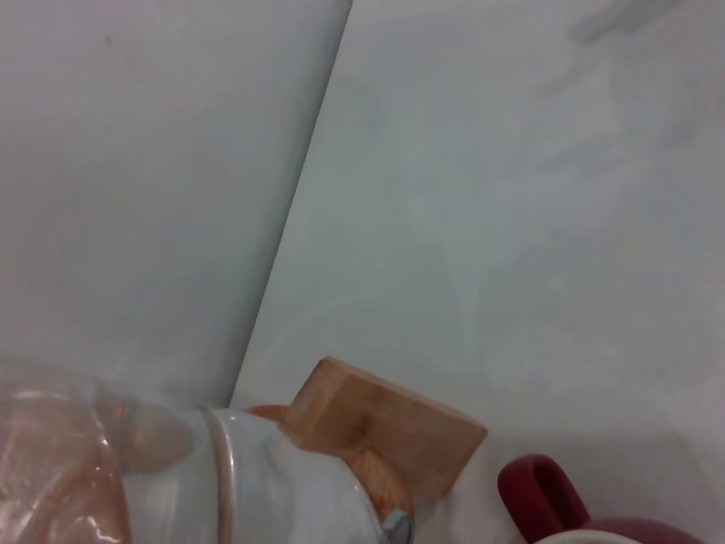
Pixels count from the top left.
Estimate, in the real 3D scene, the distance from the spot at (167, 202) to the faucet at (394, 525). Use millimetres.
236 mm
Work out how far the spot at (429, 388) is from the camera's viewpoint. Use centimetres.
37.5 cm
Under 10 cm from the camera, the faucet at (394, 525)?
no
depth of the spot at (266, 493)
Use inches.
8.8 in
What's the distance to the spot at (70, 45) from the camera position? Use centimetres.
35.0 cm
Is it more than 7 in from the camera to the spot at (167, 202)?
yes
